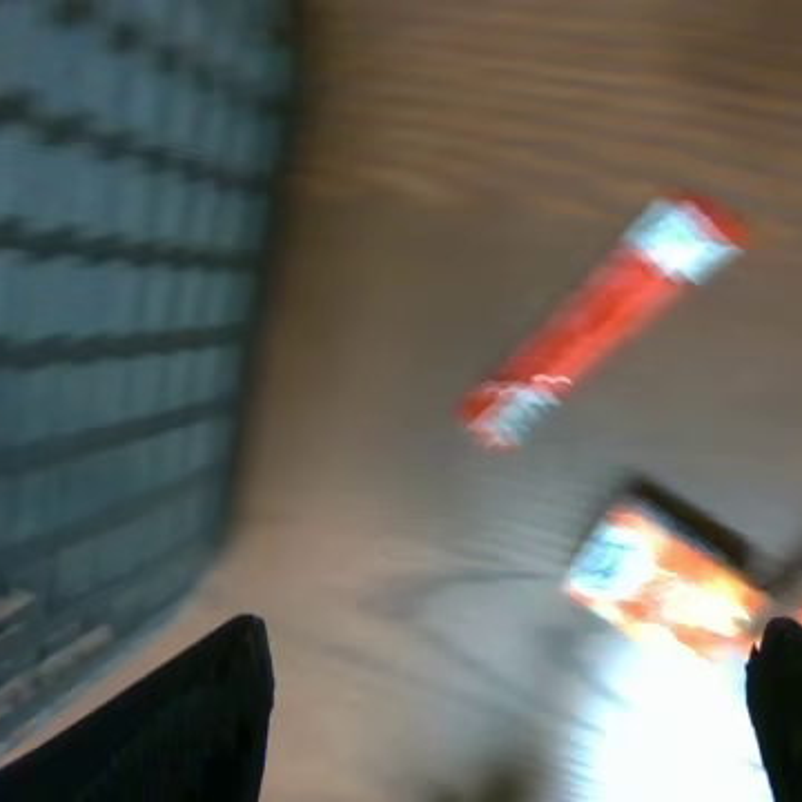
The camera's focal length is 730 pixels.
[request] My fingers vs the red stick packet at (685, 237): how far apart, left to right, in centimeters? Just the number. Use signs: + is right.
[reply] 8.4
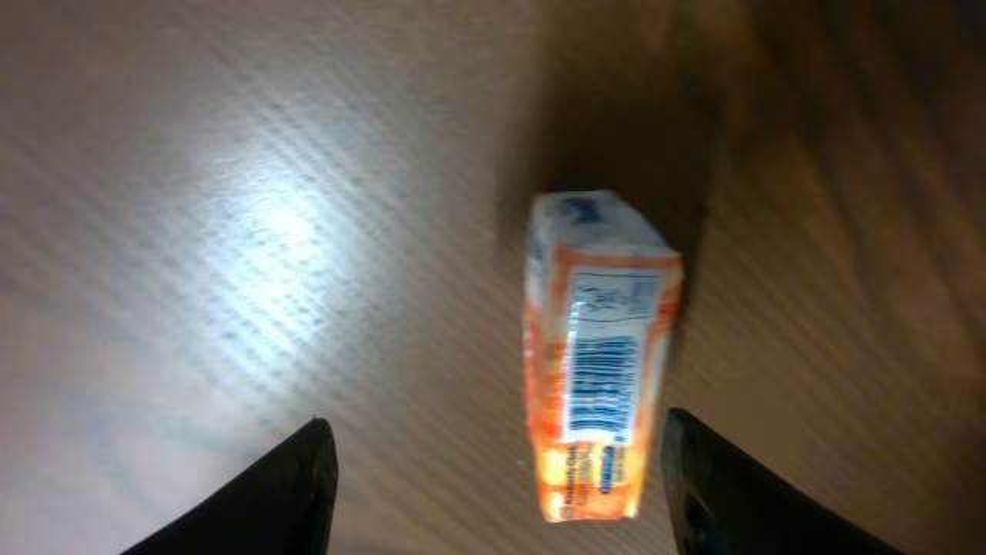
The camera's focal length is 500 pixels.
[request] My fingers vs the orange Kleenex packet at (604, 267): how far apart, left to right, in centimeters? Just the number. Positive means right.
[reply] 2.3
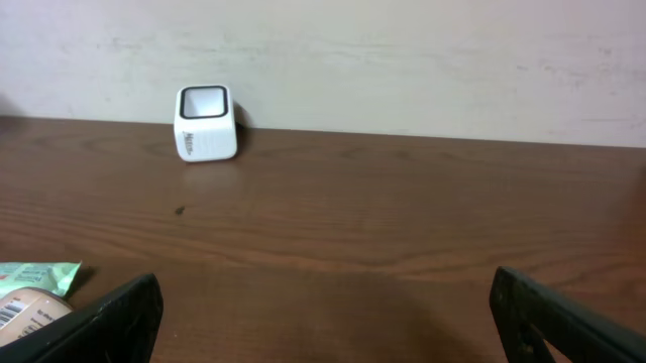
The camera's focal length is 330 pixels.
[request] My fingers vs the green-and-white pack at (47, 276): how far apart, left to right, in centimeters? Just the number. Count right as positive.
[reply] -23.3
